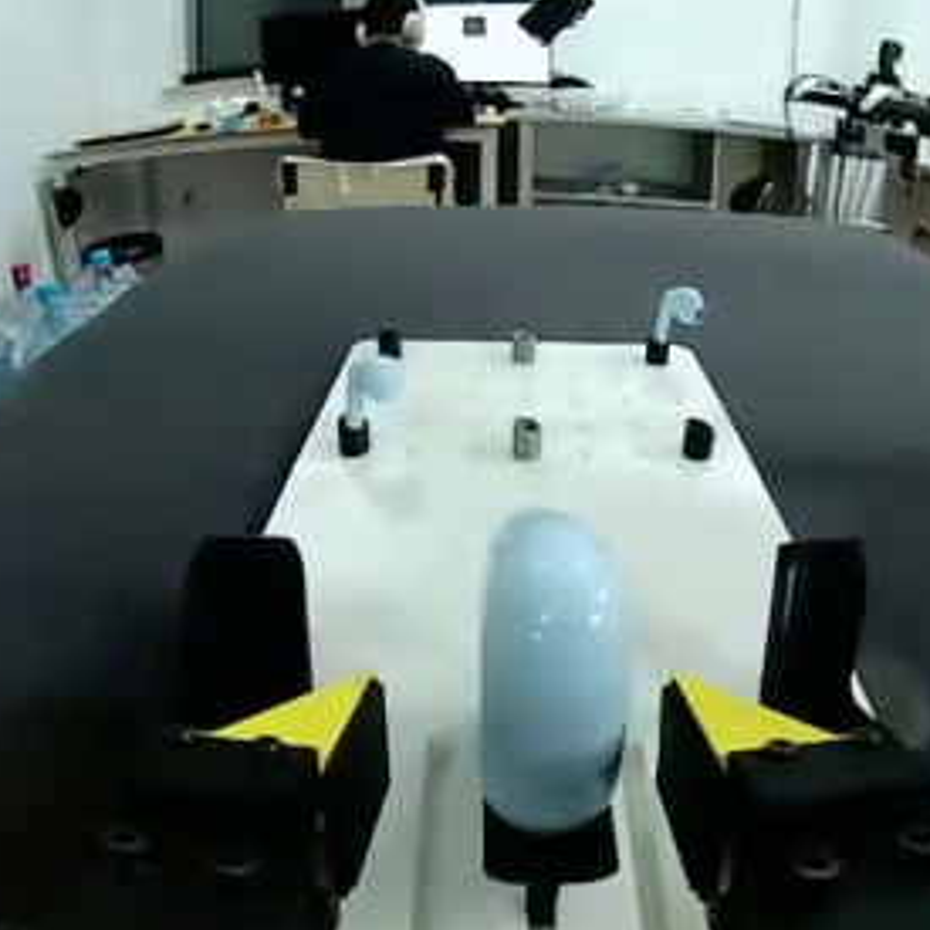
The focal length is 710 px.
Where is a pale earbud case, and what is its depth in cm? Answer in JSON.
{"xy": [552, 664], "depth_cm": 9.6}
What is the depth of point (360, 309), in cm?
39.9
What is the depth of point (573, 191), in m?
2.434
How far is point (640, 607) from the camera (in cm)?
18.0
